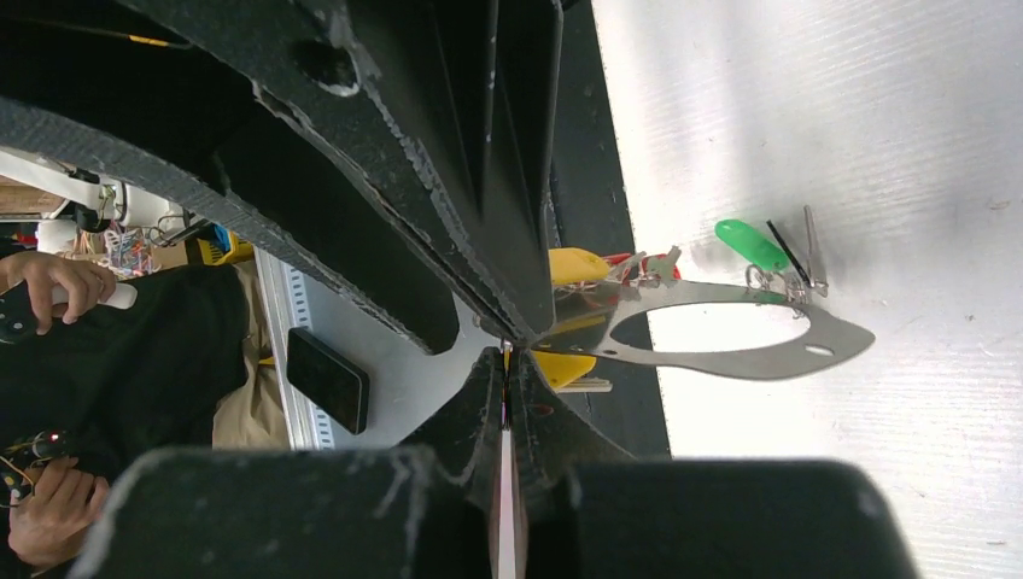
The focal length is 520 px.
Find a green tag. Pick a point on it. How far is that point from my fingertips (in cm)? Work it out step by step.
Where the fingertips would meet: at (507, 356), depth ≈ 14.9 cm
Green tag: at (736, 234), depth ≈ 31.6 cm
Ahead = object depth - fingertip depth = 31.6 - 14.9 = 16.7 cm
Right of the fingertips ≈ 13.8 cm
Down from the fingertips ≈ -5.4 cm
Distance = sqrt(ahead^2 + right^2 + down^2) = sqrt(16.7^2 + 13.8^2 + (-5.4)^2) = 22.3 cm
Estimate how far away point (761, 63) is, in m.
0.303
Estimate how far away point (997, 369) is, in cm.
25.3
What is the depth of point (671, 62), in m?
0.336
